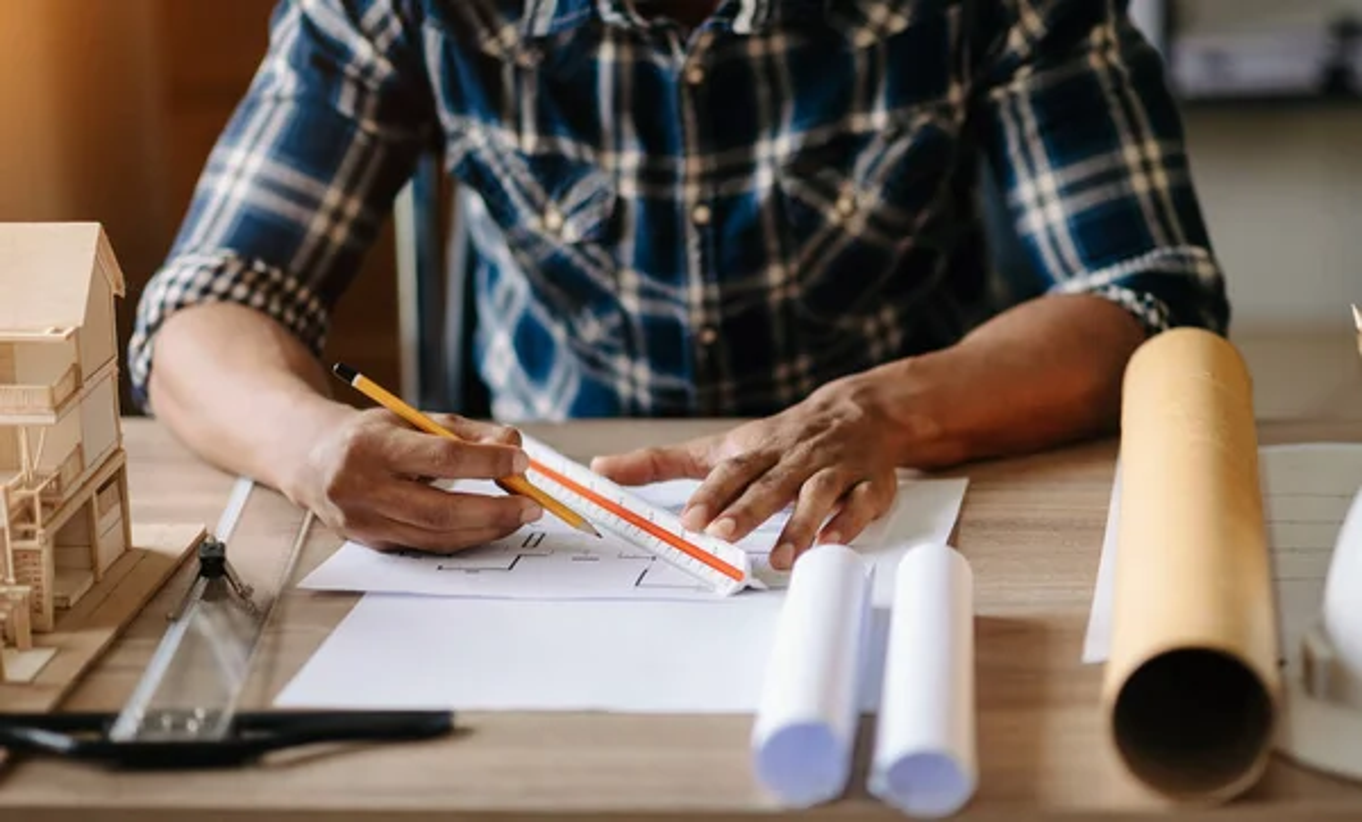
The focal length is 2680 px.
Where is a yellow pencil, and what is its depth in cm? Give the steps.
Position in the image: (443, 432)
Edge pixels: (332, 366), (600, 534)
Span in pixels = sqrt((600 - 332)^2 + (534 - 366)^2) = 316 px
Actual span ≈ 18.0 cm
Distance = focal length * actual span / span in pixels = 2680 * 18.0 / 316 = 152.7 cm
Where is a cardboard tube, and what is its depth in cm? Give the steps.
Position in the image: (1192, 575)
Edge pixels: (1188, 330), (1201, 802)
Span in pixels = sqrt((1201 - 1188)^2 + (802 - 330)^2) = 472 px
Actual span ≈ 22.6 cm
Distance = focal length * actual span / span in pixels = 2680 * 22.6 / 472 = 128.3 cm
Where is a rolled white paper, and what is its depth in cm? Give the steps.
Position in the image: (813, 680)
Edge pixels: (793, 807), (836, 546)
Span in pixels = sqrt((836 - 793)^2 + (807 - 546)^2) = 265 px
Actual span ≈ 12.3 cm
Distance = focal length * actual span / span in pixels = 2680 * 12.3 / 265 = 124.4 cm
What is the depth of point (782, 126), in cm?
202.2
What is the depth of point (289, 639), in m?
1.409
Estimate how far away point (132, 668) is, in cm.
137.2
